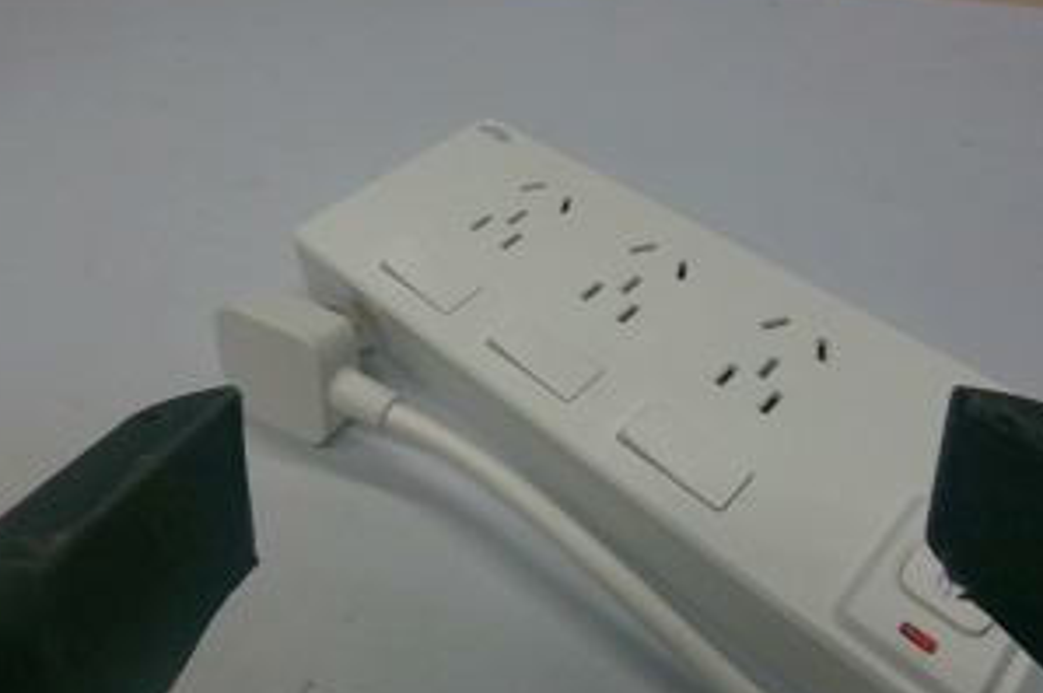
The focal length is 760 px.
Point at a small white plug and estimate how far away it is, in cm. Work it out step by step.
Position in the image: (288, 344)
Endpoints: (270, 420), (295, 300)
Span in the image = √((295 − 270)² + (420 − 300)²) = 123 px
Actual span ≈ 3.4 cm
Distance = focal length × actual span ÷ span in the image = 760 × 3.4 ÷ 123 = 21.0 cm
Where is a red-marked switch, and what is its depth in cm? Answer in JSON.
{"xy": [922, 642], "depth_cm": 14.4}
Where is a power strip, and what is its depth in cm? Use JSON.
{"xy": [715, 411], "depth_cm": 18.3}
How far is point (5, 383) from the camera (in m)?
0.230
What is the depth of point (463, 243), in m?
0.226
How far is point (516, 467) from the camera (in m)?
0.205
